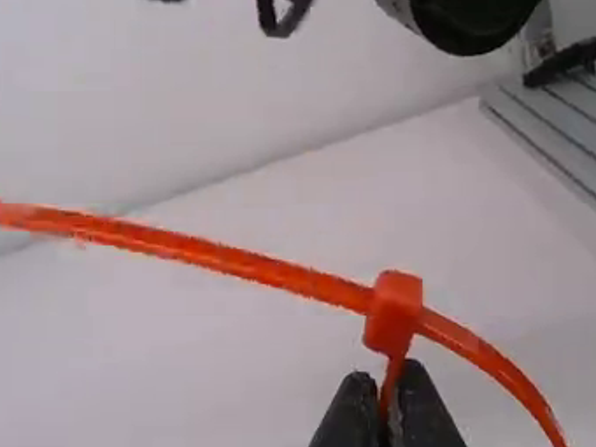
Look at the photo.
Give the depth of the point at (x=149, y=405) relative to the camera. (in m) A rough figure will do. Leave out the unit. 0.59
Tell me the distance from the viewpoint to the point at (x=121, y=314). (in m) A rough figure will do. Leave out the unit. 0.73
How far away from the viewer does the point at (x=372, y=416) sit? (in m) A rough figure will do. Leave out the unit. 0.08
